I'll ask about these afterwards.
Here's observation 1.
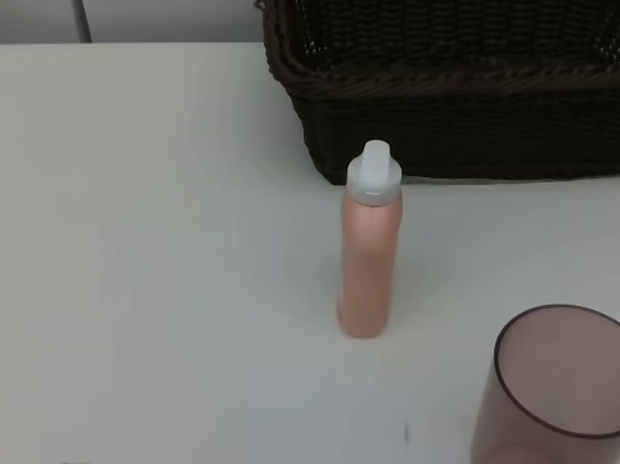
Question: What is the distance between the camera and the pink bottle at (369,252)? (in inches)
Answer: approx. 16.3 inches

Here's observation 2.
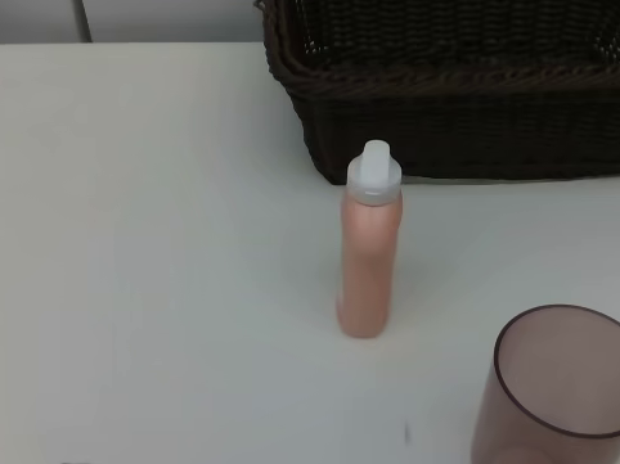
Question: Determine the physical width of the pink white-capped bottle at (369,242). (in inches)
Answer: approx. 1.2 inches

